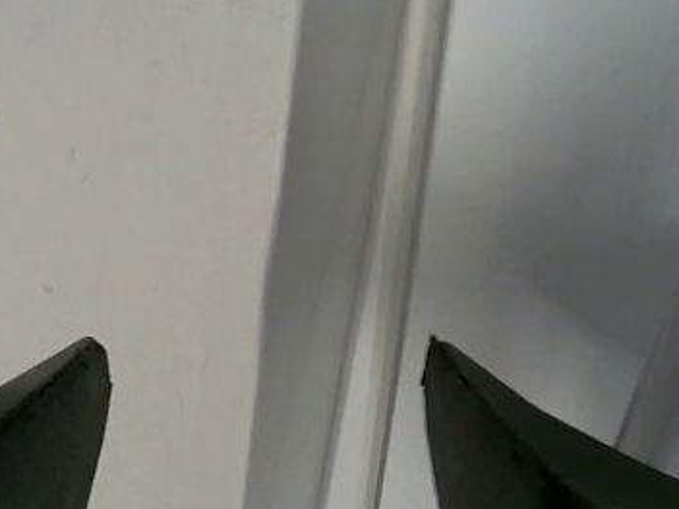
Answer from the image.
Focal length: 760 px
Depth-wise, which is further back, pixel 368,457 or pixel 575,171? pixel 368,457
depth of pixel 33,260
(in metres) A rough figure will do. 0.30
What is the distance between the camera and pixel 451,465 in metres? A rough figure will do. 0.13
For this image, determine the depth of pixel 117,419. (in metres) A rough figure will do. 0.29
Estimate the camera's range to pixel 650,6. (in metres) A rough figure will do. 0.14
